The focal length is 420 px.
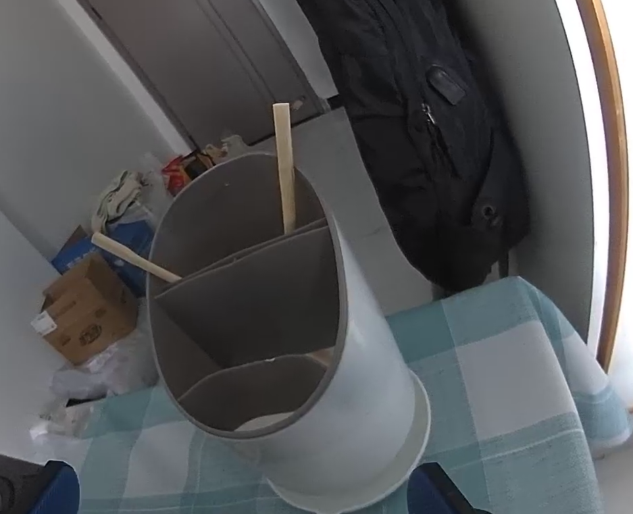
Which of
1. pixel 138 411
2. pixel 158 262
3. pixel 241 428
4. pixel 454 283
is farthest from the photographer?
pixel 454 283

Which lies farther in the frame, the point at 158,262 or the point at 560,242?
the point at 560,242

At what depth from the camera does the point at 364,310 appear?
0.576ft

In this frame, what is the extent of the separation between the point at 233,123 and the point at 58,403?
198.2 centimetres

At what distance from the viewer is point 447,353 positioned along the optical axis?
0.283 meters

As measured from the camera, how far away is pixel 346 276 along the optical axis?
16.6 cm

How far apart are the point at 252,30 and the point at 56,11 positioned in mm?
1165

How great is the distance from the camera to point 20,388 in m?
0.971

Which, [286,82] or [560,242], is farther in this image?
[286,82]

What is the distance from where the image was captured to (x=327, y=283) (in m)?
0.194

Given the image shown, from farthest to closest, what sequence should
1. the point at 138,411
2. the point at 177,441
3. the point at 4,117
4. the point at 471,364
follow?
1. the point at 4,117
2. the point at 138,411
3. the point at 177,441
4. the point at 471,364

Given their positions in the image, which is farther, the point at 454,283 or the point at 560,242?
the point at 454,283

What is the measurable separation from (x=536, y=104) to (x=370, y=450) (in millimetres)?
310

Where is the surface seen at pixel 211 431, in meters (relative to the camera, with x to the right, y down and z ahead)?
(-0.046, 0.078, 0.171)

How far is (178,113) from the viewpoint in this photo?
2.474 metres

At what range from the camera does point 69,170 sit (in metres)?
1.572

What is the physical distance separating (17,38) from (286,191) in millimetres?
2173

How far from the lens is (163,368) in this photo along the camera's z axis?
19.7cm

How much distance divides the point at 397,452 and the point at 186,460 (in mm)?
184

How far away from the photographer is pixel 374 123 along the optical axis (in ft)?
1.322

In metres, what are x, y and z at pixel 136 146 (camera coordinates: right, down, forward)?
(-0.966, -0.658, 2.140)

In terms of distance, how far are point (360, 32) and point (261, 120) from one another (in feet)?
7.599

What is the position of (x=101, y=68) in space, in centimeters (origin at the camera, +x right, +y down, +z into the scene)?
(-117.7, -119.0, 206.2)
